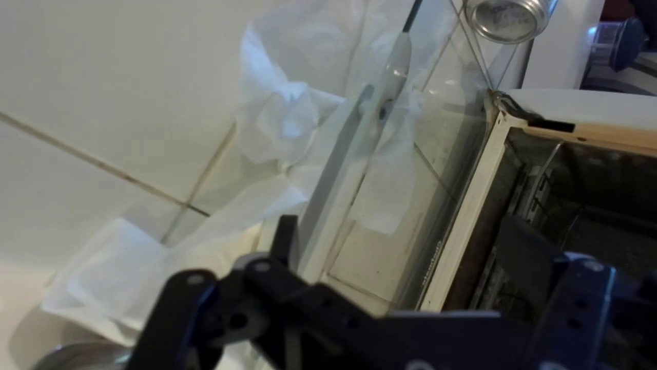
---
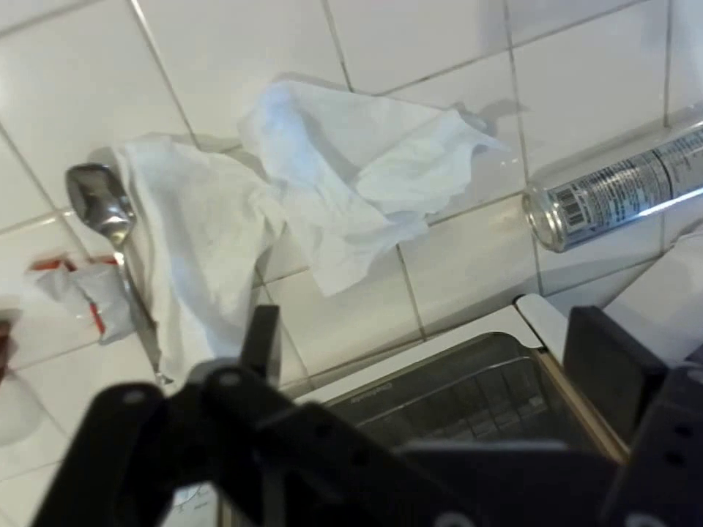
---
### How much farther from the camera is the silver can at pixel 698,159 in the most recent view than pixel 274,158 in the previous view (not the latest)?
8 inches

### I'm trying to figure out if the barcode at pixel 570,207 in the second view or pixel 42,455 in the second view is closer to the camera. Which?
the barcode at pixel 570,207 in the second view

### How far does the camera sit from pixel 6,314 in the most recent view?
roughly 16 inches

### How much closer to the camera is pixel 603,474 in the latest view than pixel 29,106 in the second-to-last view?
1 inch

